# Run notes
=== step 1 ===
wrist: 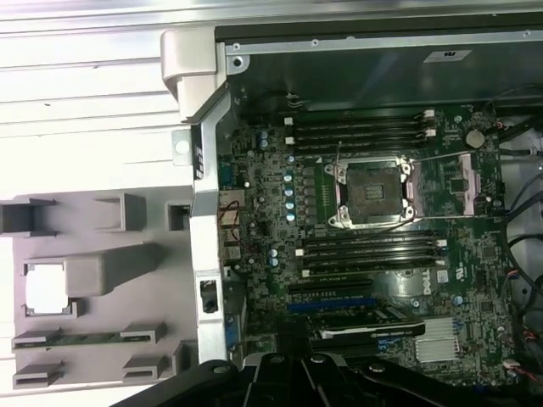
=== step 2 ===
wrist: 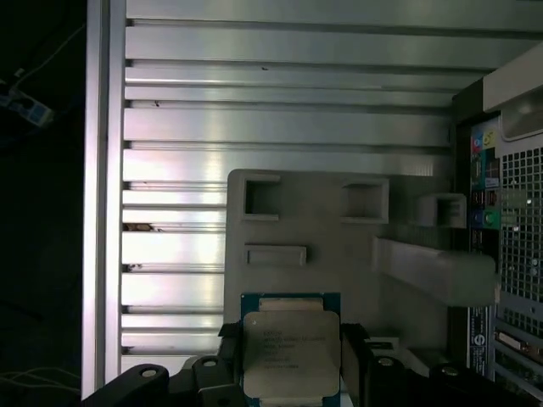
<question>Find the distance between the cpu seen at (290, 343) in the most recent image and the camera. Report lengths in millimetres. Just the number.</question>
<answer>142</answer>
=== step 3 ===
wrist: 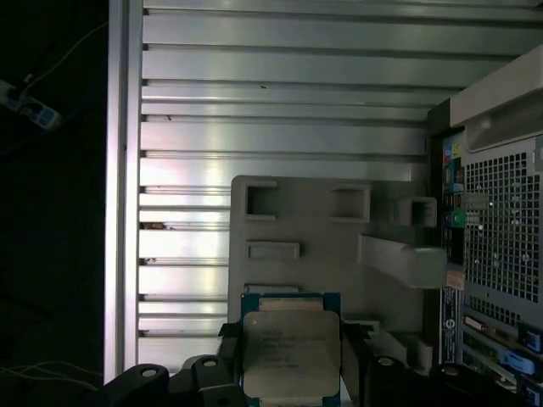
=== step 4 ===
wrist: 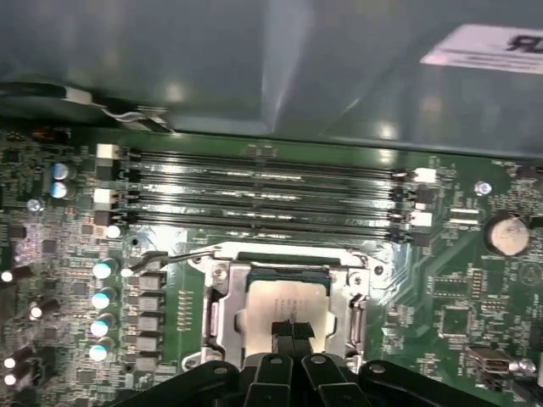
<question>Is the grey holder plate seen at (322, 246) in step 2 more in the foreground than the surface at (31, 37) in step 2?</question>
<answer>Yes</answer>
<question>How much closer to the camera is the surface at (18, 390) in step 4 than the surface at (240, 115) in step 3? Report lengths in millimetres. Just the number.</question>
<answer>203</answer>
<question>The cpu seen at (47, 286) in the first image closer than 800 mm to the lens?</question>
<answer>Yes</answer>
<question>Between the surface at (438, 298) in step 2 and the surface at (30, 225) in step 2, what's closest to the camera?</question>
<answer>surface at (438, 298) in step 2</answer>
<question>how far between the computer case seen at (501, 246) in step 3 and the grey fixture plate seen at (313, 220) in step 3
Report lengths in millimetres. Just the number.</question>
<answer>173</answer>
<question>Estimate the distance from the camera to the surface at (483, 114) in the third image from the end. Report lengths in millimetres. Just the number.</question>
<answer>283</answer>
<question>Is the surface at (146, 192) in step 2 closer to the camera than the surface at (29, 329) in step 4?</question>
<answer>No</answer>
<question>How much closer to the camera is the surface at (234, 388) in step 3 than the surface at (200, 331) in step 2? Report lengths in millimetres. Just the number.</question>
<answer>232</answer>
